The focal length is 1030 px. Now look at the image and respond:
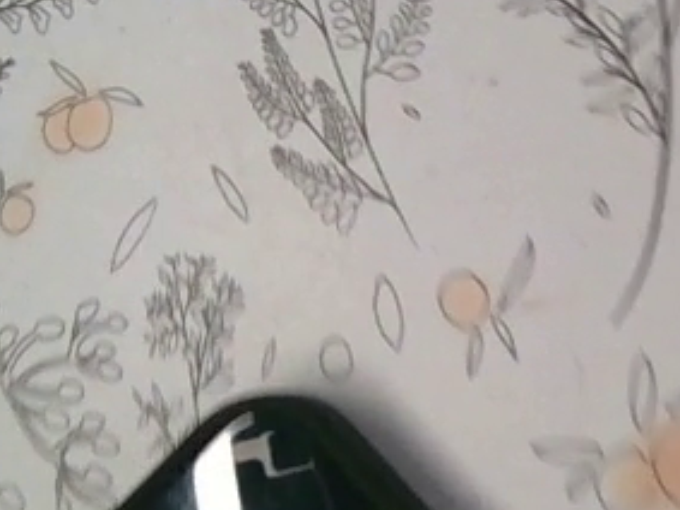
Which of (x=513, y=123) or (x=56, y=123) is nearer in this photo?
(x=513, y=123)

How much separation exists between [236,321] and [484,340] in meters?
0.042

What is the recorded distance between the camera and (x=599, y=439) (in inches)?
5.94

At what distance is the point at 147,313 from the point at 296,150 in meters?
0.037

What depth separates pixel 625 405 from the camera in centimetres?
15.0

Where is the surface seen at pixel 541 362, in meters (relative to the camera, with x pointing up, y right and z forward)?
(-0.016, 0.031, 0.155)

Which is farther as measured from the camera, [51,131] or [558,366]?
[51,131]

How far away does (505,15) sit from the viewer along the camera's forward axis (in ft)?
0.532

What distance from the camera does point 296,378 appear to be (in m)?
0.169

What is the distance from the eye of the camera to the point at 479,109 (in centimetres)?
16.2

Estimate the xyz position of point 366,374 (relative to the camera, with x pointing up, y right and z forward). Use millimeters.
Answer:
(-19, 5, 165)

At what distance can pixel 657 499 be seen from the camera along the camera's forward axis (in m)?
0.147

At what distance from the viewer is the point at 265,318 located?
17.2 centimetres

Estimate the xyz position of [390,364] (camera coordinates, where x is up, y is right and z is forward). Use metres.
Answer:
(-0.017, 0.008, 0.164)

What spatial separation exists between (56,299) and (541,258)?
0.276 ft

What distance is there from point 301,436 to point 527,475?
34 mm

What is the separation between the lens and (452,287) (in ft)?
0.529

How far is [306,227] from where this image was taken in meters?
0.171

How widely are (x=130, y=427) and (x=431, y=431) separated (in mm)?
52

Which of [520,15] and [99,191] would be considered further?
[99,191]
